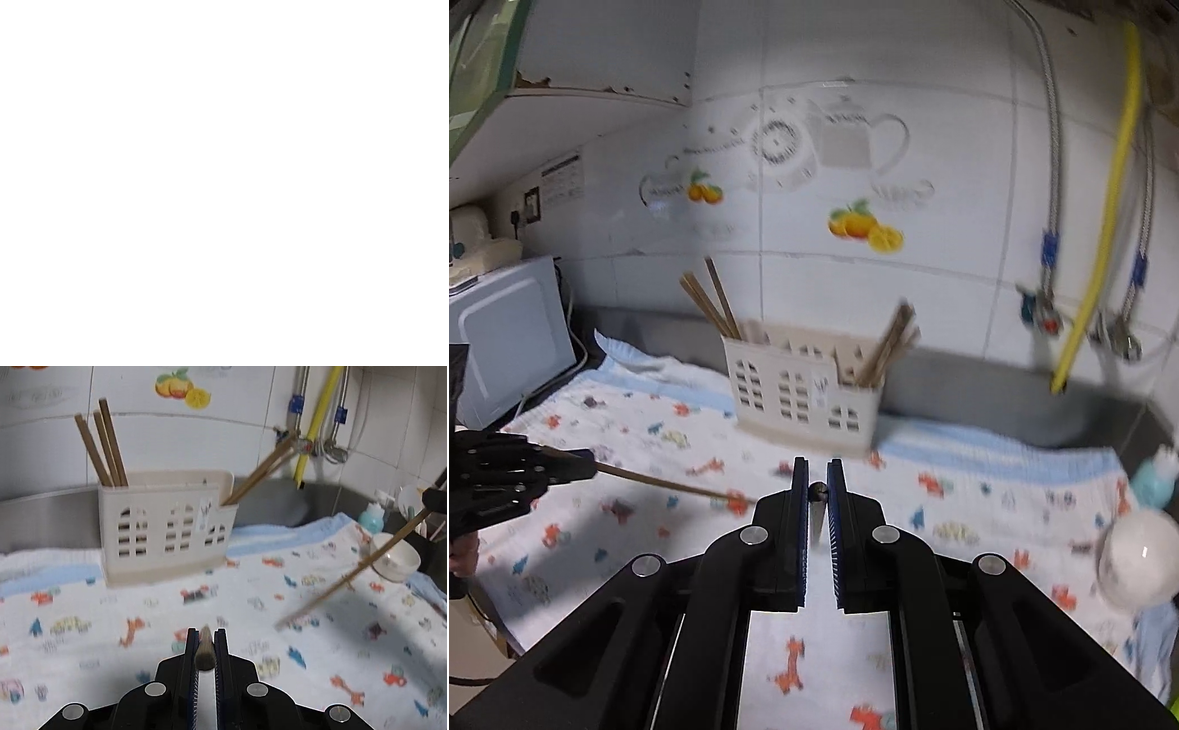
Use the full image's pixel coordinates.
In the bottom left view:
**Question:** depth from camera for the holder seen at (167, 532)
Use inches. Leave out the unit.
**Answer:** 13.2

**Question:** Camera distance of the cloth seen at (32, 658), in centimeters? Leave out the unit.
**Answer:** 21.0

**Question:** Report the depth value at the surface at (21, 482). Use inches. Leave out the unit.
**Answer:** 11.8

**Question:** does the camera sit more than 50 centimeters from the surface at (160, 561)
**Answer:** no

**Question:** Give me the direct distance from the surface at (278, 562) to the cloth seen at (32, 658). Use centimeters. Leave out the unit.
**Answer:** 40.7

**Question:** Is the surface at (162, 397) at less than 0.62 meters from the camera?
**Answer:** yes

